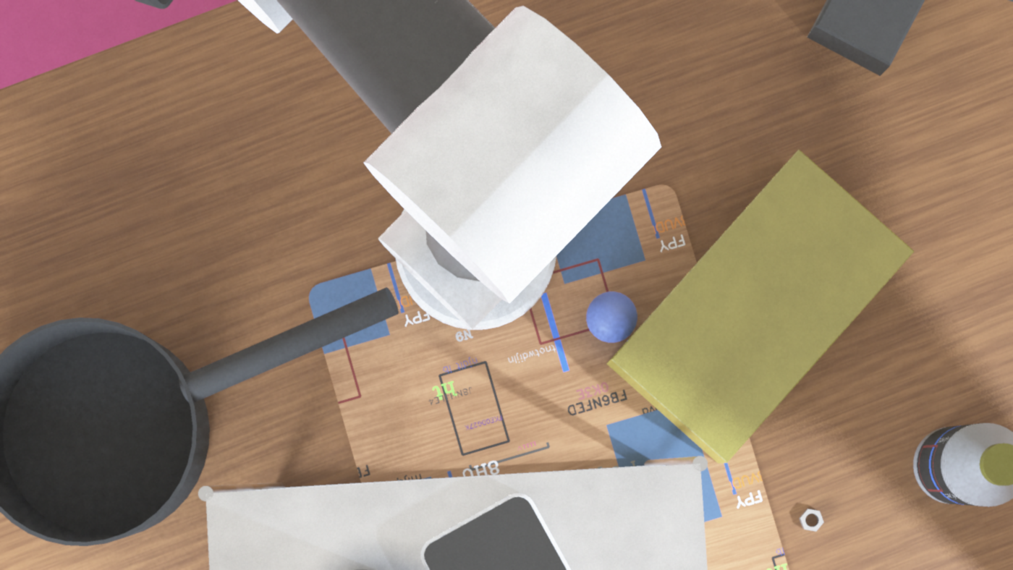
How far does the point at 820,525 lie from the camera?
5.766ft

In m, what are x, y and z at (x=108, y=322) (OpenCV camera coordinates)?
(-0.297, 0.028, 1.682)

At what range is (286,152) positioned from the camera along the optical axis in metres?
1.789

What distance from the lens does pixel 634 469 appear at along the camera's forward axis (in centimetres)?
132.3

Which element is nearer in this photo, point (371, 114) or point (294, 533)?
point (294, 533)

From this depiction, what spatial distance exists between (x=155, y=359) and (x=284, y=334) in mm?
152

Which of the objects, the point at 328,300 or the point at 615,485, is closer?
the point at 615,485

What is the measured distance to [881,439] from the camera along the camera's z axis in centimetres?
177.2

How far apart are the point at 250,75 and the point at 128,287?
194mm

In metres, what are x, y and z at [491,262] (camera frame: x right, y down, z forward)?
(-0.007, -0.010, 1.032)

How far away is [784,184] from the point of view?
1.714 meters

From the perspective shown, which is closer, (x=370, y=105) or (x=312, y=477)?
(x=370, y=105)

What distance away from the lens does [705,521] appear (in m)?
1.764

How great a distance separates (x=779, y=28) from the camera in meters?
1.798

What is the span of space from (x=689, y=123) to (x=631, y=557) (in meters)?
0.558

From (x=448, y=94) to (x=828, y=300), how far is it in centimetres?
71.9

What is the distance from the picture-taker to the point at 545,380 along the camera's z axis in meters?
1.773
